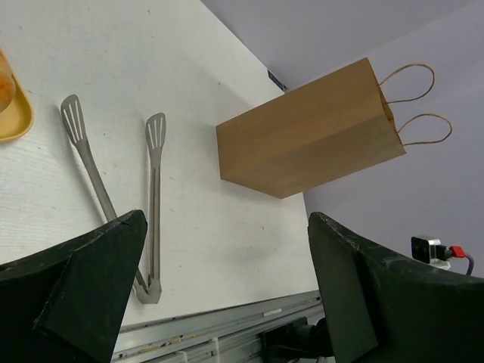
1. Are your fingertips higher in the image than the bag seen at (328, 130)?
no
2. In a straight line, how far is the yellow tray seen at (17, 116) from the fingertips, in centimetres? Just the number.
29.8
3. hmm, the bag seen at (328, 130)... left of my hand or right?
right
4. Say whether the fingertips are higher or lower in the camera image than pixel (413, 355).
higher
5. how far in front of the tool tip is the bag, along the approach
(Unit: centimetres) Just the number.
29.1
